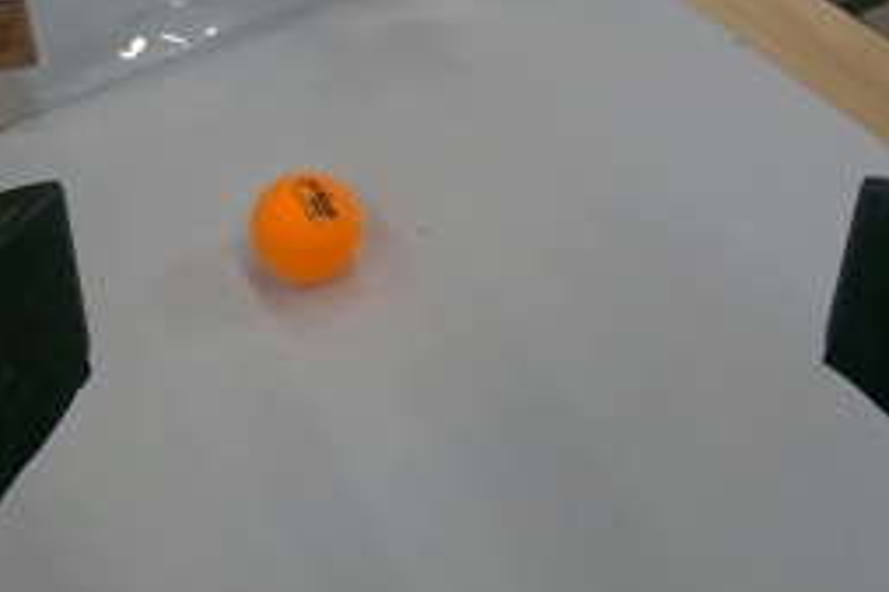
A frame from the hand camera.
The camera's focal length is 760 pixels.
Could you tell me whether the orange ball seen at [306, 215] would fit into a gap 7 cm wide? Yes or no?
Yes.
